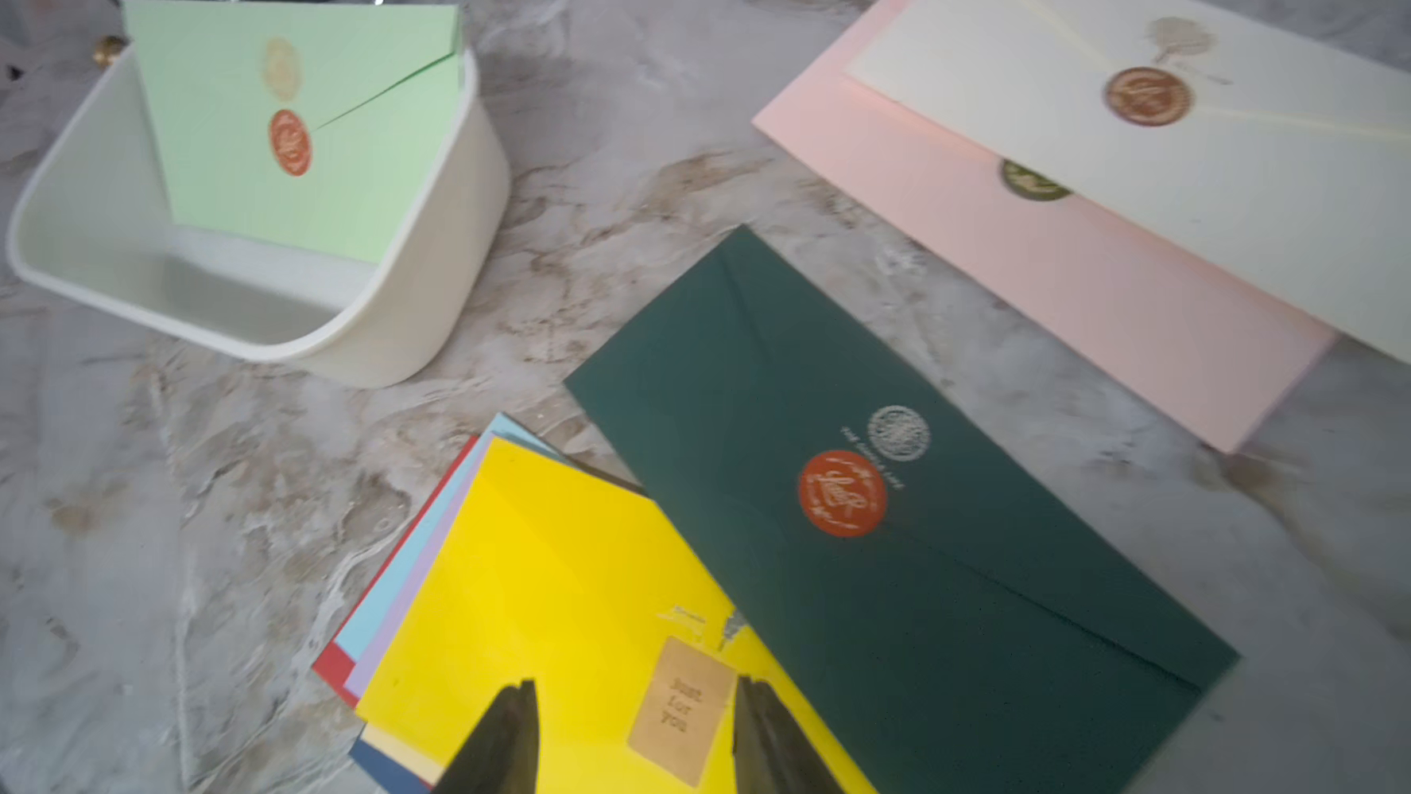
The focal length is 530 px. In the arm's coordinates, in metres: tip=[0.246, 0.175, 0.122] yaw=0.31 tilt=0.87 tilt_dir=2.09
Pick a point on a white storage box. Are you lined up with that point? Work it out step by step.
White storage box: pixel (358, 321)
Where the gripper would land if lowered vertically: (709, 673)
Gap right in the picture ~ -0.121 m
Gap up in the picture ~ 0.113 m
Picture right, in the arm's axes = (cos(yaw), sin(yaw)) = (cos(0.31), sin(0.31)) = (0.952, 0.305)
Picture up, in the arm's axes = (-sin(yaw), cos(yaw)) = (-0.305, 0.952)
Move = gap right * picture right + gap up * picture up = -0.121 * (0.952, 0.305) + 0.113 * (-0.305, 0.952) = (-0.150, 0.071) m
Target = tip + move = (0.246, 0.175) + (-0.150, 0.071) = (0.096, 0.246) m
Distance to move = sqrt((-0.150)**2 + 0.071**2) = 0.166 m
Lined up (within 0.02 m)? 0.166 >= 0.02, so no
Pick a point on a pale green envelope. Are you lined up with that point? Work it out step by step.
Pale green envelope: pixel (374, 95)
Where the gripper would land if lowered vertically: (709, 673)
Gap right in the picture ~ -0.136 m
Gap up in the picture ~ 0.223 m
Picture right, in the arm's axes = (cos(yaw), sin(yaw)) = (cos(0.31), sin(0.31)) = (0.952, 0.305)
Picture up, in the arm's axes = (-sin(yaw), cos(yaw)) = (-0.305, 0.952)
Move = gap right * picture right + gap up * picture up = -0.136 * (0.952, 0.305) + 0.223 * (-0.305, 0.952) = (-0.197, 0.171) m
Target = tip + move = (0.246, 0.175) + (-0.197, 0.171) = (0.049, 0.346) m
Distance to move = sqrt((-0.197)**2 + 0.171**2) = 0.261 m
Lined up (within 0.02 m)? 0.261 >= 0.02, so no
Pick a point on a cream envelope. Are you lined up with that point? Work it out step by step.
Cream envelope: pixel (1212, 125)
Where the gripper would land if lowered vertically: (709, 673)
Gap right in the picture ~ 0.206 m
Gap up in the picture ~ 0.186 m
Picture right, in the arm's axes = (cos(yaw), sin(yaw)) = (cos(0.31), sin(0.31)) = (0.952, 0.305)
Picture up, in the arm's axes = (-sin(yaw), cos(yaw)) = (-0.305, 0.952)
Move = gap right * picture right + gap up * picture up = 0.206 * (0.952, 0.305) + 0.186 * (-0.305, 0.952) = (0.139, 0.240) m
Target = tip + move = (0.246, 0.175) + (0.139, 0.240) = (0.385, 0.415) m
Distance to move = sqrt(0.139**2 + 0.240**2) = 0.277 m
Lined up (within 0.02 m)? 0.277 >= 0.02, so no
